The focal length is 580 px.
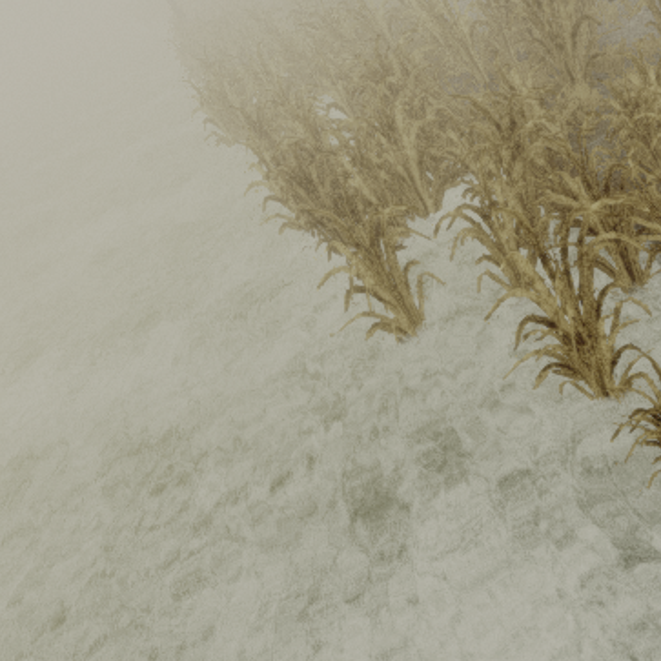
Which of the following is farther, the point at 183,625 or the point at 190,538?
the point at 190,538

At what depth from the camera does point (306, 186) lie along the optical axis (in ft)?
22.2

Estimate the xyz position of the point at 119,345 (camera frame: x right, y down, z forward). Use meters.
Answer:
(-3.19, 0.14, 9.27)

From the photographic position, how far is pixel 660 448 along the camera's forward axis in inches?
162

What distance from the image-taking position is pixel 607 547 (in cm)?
393

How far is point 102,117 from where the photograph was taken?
80.0 feet

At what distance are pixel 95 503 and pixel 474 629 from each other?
4.52 metres

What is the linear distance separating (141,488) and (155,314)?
133 inches

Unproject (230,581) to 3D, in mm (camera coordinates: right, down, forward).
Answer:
(-811, 2032, 5330)

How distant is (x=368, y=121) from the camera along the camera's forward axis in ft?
20.4

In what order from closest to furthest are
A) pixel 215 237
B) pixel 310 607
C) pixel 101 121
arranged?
pixel 310 607 < pixel 215 237 < pixel 101 121

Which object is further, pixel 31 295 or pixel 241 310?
pixel 31 295

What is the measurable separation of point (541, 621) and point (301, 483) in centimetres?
239

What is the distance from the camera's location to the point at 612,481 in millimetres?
4161

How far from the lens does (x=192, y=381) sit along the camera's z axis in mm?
7632

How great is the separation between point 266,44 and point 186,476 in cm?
1160

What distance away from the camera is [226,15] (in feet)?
58.5

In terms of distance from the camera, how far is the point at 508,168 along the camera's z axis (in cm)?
527

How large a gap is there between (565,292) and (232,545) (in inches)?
146

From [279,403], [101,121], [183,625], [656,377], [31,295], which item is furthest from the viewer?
[101,121]

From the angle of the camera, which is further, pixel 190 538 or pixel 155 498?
pixel 155 498

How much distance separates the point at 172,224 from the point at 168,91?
1284 cm

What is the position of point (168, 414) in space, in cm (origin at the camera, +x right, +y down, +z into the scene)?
(-192, 94, 740)
